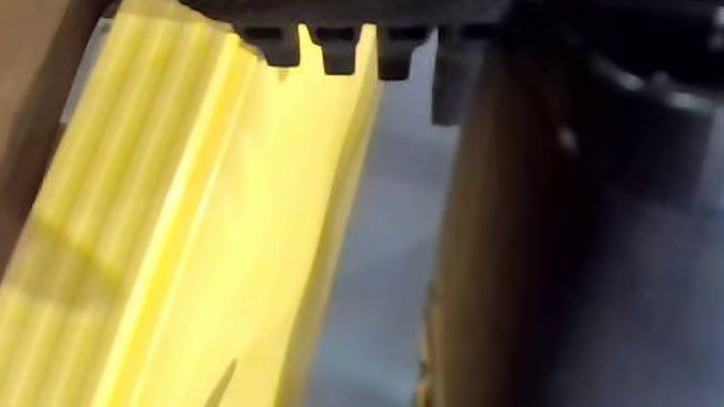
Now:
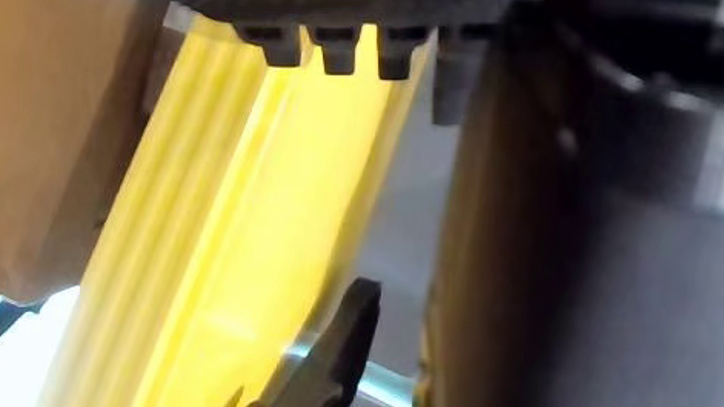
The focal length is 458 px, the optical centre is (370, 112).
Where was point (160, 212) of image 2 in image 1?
out of view
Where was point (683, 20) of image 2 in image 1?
on the gripper
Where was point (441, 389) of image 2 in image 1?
on the gripper
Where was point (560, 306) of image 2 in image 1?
on the gripper
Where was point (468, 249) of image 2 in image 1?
on the gripper
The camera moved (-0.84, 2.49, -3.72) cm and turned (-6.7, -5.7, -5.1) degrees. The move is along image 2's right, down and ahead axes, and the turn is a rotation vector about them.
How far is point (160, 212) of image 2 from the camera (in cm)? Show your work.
Same point in image 1: out of view, so can't triangulate
Depth by eye ≈ 18.6 cm
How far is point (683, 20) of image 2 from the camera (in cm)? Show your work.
Same point in image 1: it moves with the camera, so can't triangulate
Depth by eye ≈ 5.1 cm
